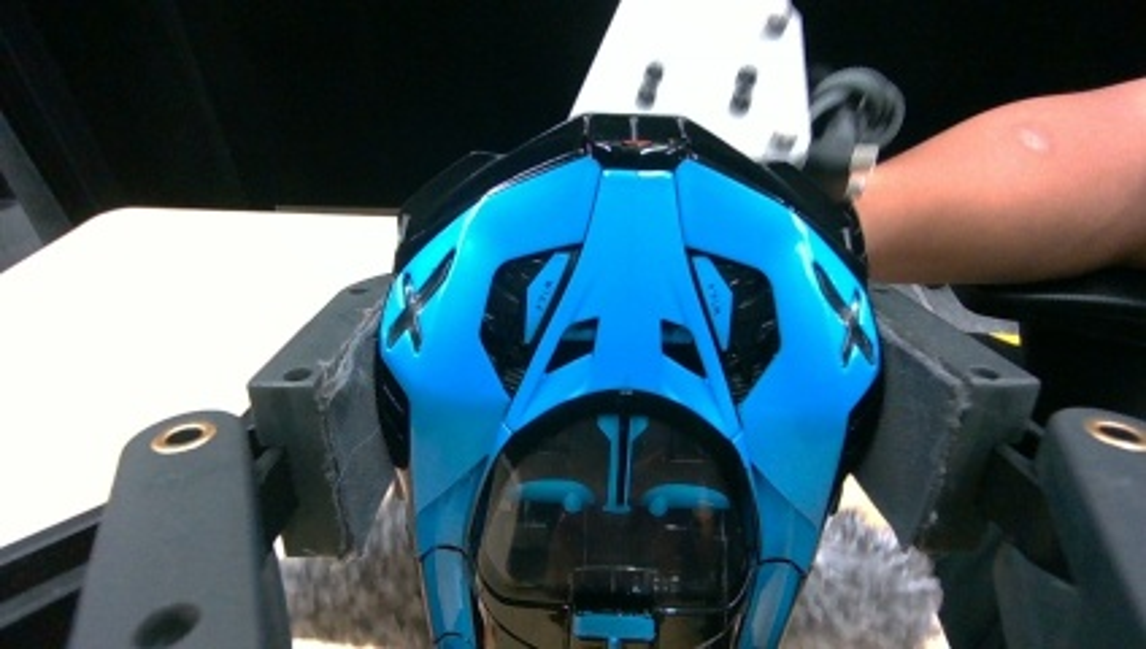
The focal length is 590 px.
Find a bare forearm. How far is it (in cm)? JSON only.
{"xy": [1009, 204], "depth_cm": 29.4}
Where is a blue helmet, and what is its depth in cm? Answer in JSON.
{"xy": [631, 342], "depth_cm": 7.3}
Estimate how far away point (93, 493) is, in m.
0.280
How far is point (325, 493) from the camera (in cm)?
7.7
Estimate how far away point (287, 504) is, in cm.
7.5
